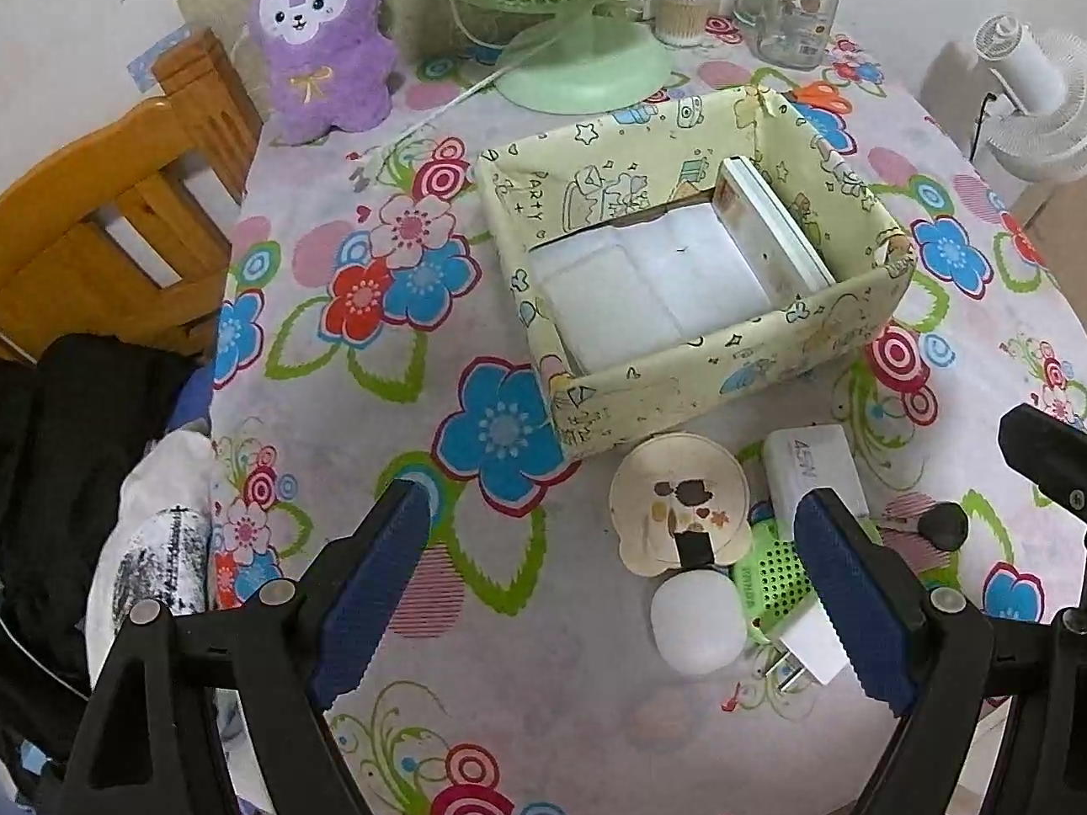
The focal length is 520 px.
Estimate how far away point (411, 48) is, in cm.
46.6
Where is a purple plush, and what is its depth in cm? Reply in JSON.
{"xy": [315, 7], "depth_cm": 32.0}
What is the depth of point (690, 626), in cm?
22.3
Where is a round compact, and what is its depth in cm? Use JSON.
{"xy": [679, 482], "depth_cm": 26.5}
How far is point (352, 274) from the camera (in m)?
0.35
